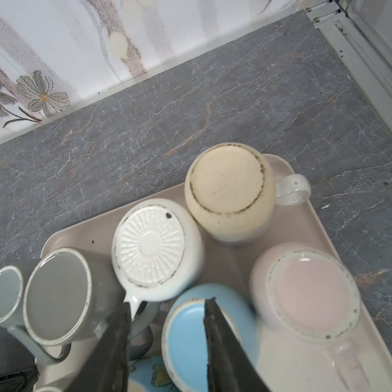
- To grab the pink mug located at x=310, y=291, do I steer left or right?
- Right.
- Would the pink mug located at x=310, y=291 remain out ahead of the end effector after it moves 2.9 centimeters forward? Yes or no?
- Yes.
- What is the depth gap between the gripper fingertips and the cream mug located at x=227, y=190, along the approach direction only?
- About 11.3 centimeters.
- State whether the cream mug located at x=227, y=190 appears left or right of the gripper.
- Right.
